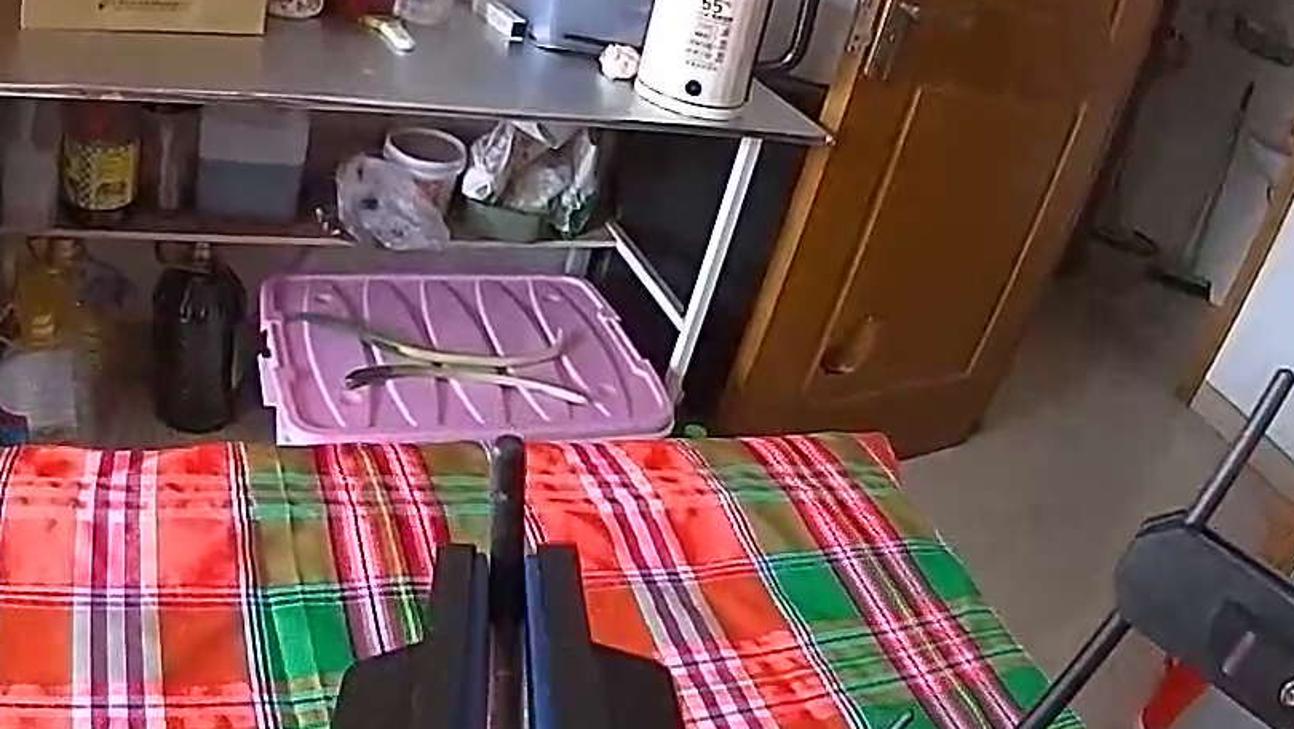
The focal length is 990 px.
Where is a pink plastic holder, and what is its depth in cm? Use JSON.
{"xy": [465, 314], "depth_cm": 145.3}
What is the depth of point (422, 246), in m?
1.467
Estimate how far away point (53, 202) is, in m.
1.294
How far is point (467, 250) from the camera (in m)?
1.570
